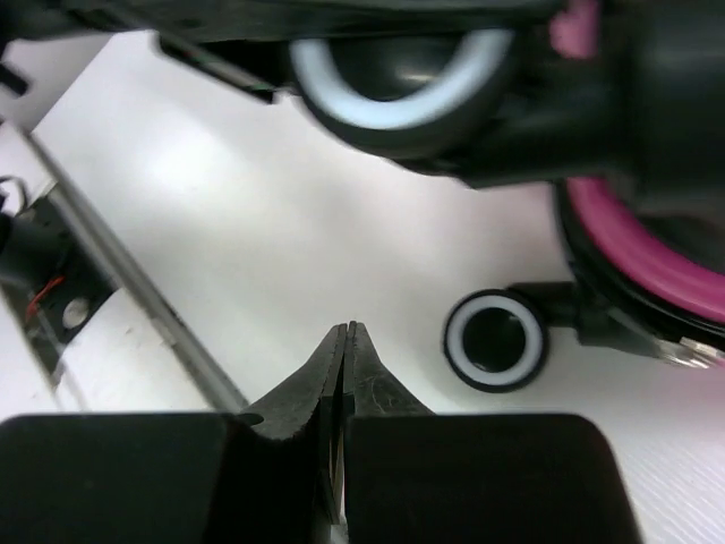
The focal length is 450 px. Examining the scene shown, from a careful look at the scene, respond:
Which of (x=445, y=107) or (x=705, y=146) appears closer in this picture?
(x=705, y=146)

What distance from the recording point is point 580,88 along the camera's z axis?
7.7 centimetres

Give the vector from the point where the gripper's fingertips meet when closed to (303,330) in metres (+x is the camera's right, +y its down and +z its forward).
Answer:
(-0.040, 0.021, 0.182)

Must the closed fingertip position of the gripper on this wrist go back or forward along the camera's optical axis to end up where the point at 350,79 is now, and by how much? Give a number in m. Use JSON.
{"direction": "back", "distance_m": 0.060}

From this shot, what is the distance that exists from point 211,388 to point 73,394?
15.3 cm

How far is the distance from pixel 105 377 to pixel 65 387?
51 mm

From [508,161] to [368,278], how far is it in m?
0.237

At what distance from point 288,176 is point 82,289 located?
0.784 ft

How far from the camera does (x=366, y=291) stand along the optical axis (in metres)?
0.322

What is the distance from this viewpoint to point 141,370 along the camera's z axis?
375mm

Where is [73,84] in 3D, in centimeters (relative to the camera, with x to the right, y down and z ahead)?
(-38.7, -25.3, 58.7)

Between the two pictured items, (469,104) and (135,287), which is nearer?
(469,104)

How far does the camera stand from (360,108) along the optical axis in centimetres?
8.8

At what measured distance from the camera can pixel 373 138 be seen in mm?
88

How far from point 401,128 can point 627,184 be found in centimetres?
4.1

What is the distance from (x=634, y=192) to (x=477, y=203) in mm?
244

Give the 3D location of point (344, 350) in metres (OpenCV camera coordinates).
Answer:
(-0.005, 0.020, 0.116)

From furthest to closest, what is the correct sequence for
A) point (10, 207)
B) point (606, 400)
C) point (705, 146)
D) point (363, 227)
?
1. point (10, 207)
2. point (363, 227)
3. point (606, 400)
4. point (705, 146)

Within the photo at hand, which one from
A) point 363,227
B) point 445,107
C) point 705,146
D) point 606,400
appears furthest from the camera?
point 363,227

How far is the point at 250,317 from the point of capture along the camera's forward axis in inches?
13.90

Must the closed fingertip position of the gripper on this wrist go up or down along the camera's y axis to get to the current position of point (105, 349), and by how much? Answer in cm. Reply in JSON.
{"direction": "down", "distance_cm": 4.8}

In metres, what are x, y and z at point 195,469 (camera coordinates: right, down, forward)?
(-0.012, 0.014, 0.031)

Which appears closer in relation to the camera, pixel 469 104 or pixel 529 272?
pixel 469 104

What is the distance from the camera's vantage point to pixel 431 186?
33.0cm

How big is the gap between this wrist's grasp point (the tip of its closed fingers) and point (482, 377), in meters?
0.116

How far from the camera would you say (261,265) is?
0.367 metres

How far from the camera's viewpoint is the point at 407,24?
0.080 meters
